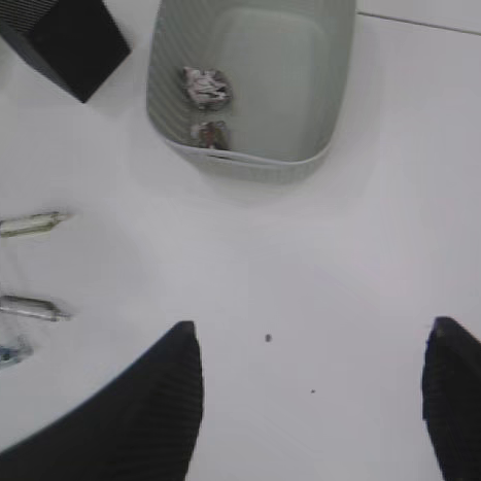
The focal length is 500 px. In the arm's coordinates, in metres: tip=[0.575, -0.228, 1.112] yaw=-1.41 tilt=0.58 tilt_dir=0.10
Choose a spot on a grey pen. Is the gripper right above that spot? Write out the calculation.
Grey pen: at (18, 306)
Going straight down, the gripper lands at: (289, 312)
Error right in the picture ≈ -0.229 m
Error up in the picture ≈ 0.007 m
Picture right, in the arm's axes = (cos(yaw), sin(yaw)) = (cos(-1.41), sin(-1.41)) = (0.160, -0.987)
Picture up, in the arm's axes = (-sin(yaw), cos(yaw)) = (0.987, 0.160)
Move = error right * picture right + error up * picture up = -0.229 * (0.160, -0.987) + 0.007 * (0.987, 0.160) = (-0.030, 0.227) m
Target = tip + move = (0.575, -0.228) + (-0.030, 0.227) = (0.545, -0.001) m
Length of the move = sqrt((-0.030)^2 + 0.227^2) = 0.229 m
Lined up (within 0.02 m)? 0.229 >= 0.02, so no
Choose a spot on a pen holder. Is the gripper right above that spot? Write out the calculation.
Pen holder: at (70, 40)
Going straight down, the gripper lands at: (289, 312)
Error right in the picture ≈ -0.181 m
Error up in the picture ≈ 0.224 m
Picture right, in the arm's axes = (cos(yaw), sin(yaw)) = (cos(-1.41), sin(-1.41)) = (0.160, -0.987)
Picture up, in the arm's axes = (-sin(yaw), cos(yaw)) = (0.987, 0.160)
Move = error right * picture right + error up * picture up = -0.181 * (0.160, -0.987) + 0.224 * (0.987, 0.160) = (0.192, 0.214) m
Target = tip + move = (0.575, -0.228) + (0.192, 0.214) = (0.767, -0.014) m
Length of the move = sqrt(0.192^2 + 0.214^2) = 0.288 m
Lined up (within 0.02 m)? 0.288 >= 0.02, so no
